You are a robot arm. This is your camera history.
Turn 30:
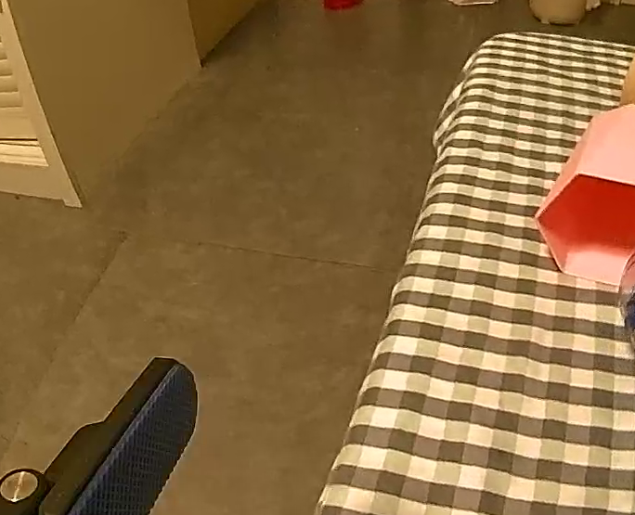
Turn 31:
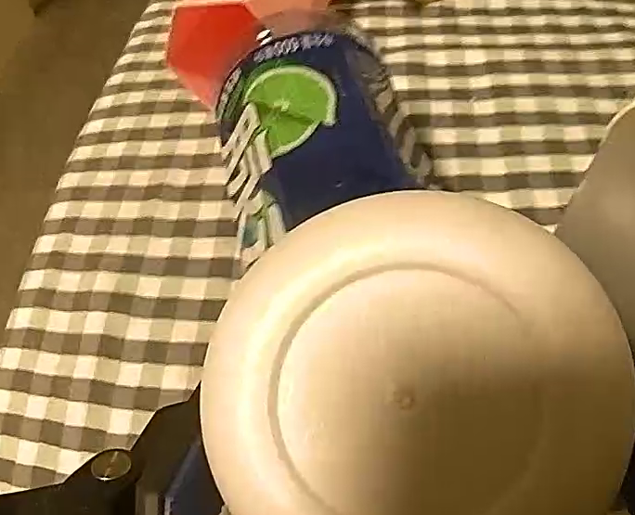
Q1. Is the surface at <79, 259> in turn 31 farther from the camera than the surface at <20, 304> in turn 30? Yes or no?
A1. no

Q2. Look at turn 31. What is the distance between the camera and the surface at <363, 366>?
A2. ~79 millimeters

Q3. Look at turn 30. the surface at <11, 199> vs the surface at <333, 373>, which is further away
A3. the surface at <11, 199>

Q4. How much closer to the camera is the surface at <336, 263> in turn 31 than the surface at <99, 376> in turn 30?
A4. 799 millimeters

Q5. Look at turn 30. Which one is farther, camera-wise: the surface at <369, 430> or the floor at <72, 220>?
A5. the floor at <72, 220>

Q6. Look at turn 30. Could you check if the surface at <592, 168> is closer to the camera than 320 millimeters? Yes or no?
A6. yes

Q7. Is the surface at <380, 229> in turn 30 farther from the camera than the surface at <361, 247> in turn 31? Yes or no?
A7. yes

